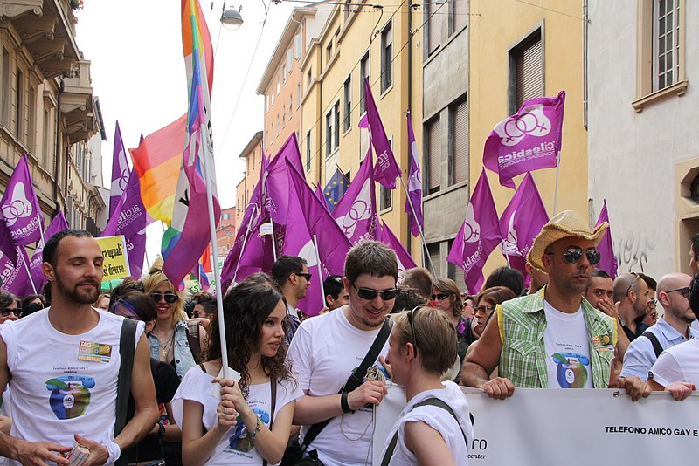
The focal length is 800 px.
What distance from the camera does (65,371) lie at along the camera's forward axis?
11.9 feet

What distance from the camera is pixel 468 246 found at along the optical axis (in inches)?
436

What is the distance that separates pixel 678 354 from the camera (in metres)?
3.81

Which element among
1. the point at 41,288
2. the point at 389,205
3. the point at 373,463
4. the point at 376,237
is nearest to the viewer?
the point at 373,463

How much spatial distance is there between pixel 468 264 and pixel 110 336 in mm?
7687

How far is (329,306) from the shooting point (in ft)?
24.9

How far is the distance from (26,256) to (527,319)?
1050 centimetres

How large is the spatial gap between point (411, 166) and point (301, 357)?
836 cm

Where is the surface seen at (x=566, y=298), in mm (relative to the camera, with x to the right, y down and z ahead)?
(1097, 333, 4023)

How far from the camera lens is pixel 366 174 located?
36.7ft

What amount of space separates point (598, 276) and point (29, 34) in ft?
60.9

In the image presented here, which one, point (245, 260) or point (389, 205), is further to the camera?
point (389, 205)

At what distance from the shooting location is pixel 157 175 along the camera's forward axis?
24.6 feet

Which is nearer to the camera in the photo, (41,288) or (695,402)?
(695,402)

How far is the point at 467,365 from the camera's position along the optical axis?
4184mm

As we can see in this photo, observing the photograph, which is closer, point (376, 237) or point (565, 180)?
point (376, 237)

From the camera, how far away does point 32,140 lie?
22.6 meters

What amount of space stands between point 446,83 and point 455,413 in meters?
18.3

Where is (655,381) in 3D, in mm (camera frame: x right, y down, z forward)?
(1519, 739, 3947)

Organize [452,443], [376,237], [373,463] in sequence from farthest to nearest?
[376,237] → [373,463] → [452,443]

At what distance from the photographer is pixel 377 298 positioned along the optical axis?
3902 mm

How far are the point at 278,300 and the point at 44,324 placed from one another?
1090mm

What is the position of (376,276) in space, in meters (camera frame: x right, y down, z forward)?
(0.13, 0.21, 3.91)
